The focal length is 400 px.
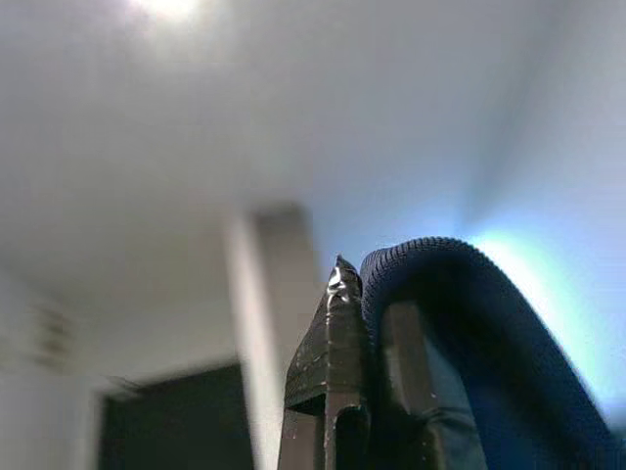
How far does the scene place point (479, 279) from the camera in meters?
0.082

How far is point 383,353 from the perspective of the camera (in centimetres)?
6.7

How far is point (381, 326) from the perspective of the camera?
2.75 inches

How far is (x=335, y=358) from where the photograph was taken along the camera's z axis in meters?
0.068

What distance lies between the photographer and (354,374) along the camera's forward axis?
0.066 meters

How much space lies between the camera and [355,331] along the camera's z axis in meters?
0.071

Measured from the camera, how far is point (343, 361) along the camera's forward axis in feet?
0.221

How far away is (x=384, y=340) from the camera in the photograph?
6.8cm

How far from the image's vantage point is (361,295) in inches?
3.07
